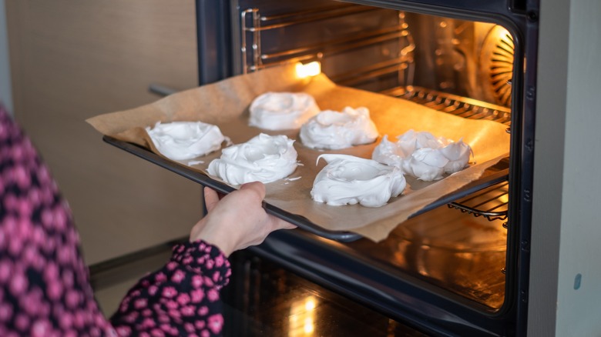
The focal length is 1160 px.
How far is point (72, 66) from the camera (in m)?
1.952
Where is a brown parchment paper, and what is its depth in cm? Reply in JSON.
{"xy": [300, 181], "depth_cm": 142.7}
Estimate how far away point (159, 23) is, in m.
1.698
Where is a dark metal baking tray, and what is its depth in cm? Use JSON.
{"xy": [281, 212], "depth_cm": 128.4}
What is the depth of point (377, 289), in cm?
141.3
